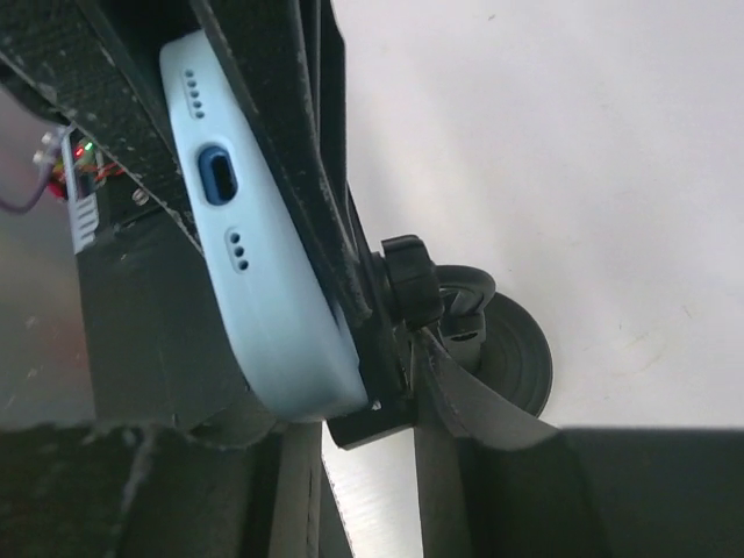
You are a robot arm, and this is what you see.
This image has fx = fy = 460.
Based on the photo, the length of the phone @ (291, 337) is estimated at 7 centimetres.
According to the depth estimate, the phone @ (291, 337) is 7 centimetres from the camera.
